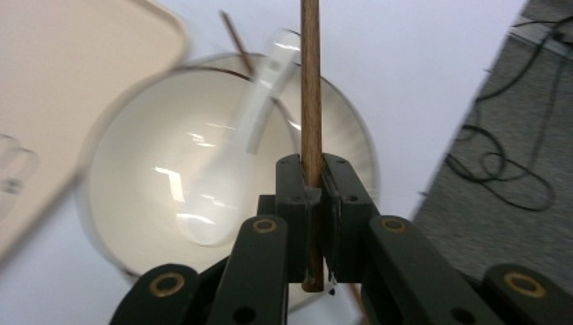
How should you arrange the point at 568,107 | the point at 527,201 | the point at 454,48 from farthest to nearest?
the point at 568,107, the point at 527,201, the point at 454,48

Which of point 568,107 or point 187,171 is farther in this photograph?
point 568,107

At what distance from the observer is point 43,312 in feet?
0.670

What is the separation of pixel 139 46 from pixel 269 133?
17.4cm

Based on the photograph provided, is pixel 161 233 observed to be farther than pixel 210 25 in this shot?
No

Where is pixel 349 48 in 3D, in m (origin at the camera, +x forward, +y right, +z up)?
(0.259, 0.056, 0.100)

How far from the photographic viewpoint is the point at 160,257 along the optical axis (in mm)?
180

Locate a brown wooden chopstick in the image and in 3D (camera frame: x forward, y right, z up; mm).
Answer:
[311, 81], at (101, 9, 27)

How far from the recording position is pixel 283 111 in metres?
0.166

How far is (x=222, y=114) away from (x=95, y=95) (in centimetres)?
14.0

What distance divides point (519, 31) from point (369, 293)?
132.9 cm

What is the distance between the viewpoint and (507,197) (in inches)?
34.04

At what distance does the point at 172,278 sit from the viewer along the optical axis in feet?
0.191

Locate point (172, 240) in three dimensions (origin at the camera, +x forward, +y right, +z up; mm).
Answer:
(189, -73, -50)

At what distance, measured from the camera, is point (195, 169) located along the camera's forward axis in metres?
0.197

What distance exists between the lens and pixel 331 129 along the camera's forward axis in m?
0.220

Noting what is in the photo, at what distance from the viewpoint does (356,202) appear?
7.7 centimetres

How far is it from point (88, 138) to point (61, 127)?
2.6cm
